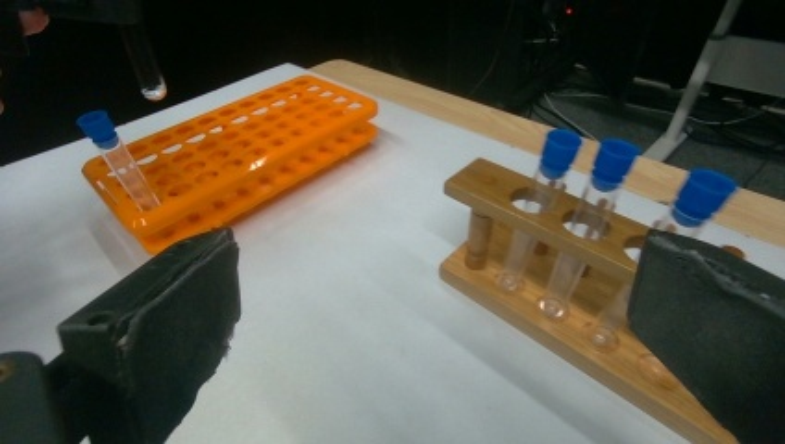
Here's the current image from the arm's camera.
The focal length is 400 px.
Going left to right through the image, is the test tube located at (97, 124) the first of the blue cap located at (563, 141) and the test tube you would count?
1. no
2. yes
2. yes
Tracing a straight line with your finger from the test tube toward the blue cap located at (563, 141), do you move right or left?
1. right
2. left
1. right
If this image were displayed normally, would the orange rack located at (230, 158) show up on the left or right half?
1. left
2. right
1. left
If a gripper carried one of them right in front of its camera, which would leave more of the scene visible, the orange rack located at (230, 158) or the blue cap located at (563, 141)?
1. the orange rack
2. the blue cap
2. the blue cap
